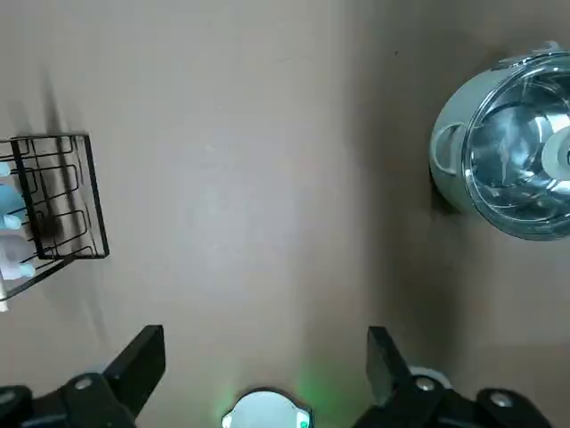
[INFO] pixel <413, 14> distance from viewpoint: 21.3 in.
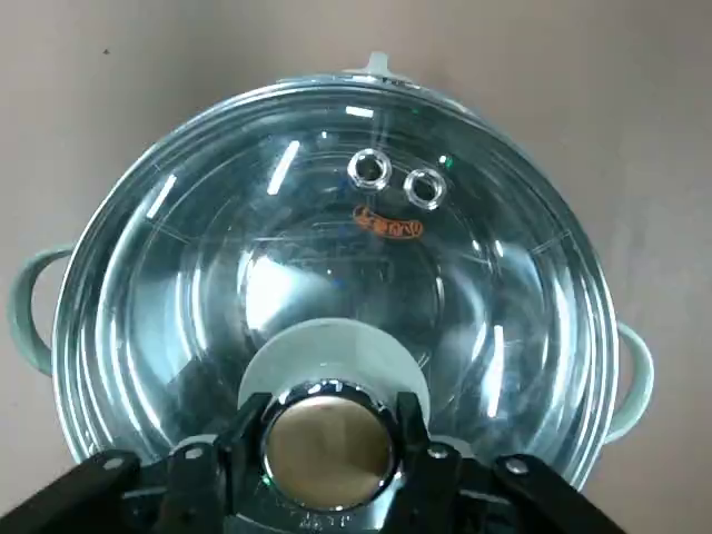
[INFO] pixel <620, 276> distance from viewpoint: 12.7 in.
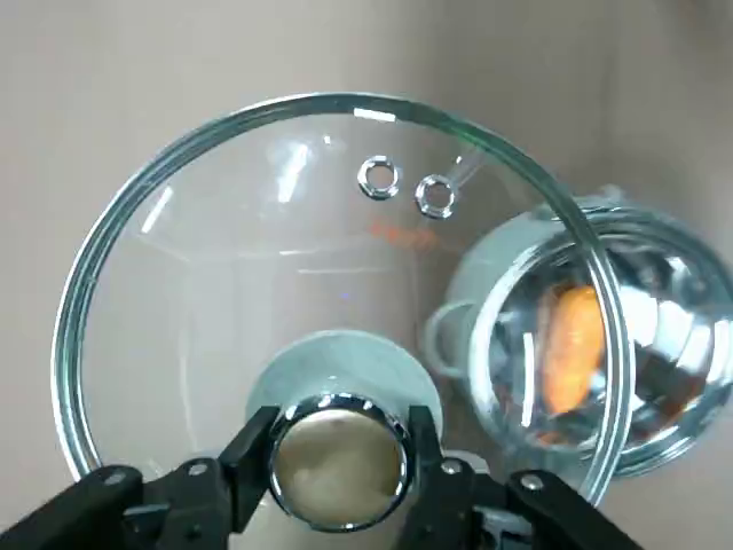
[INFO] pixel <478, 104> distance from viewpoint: 18.3 in.
